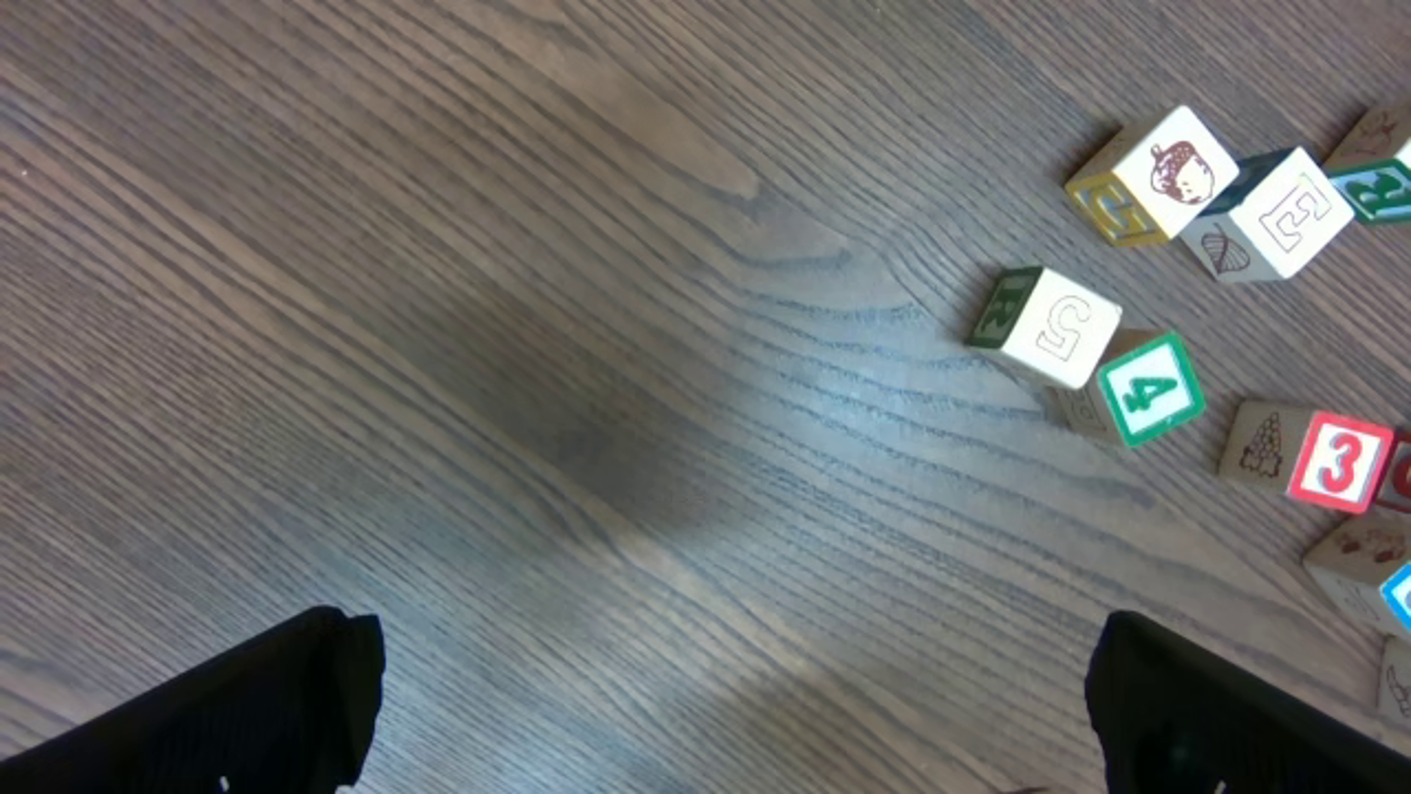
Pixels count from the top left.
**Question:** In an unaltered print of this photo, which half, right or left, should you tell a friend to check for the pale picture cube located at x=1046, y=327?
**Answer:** right

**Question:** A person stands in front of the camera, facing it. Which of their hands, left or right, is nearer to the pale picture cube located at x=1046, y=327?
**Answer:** left

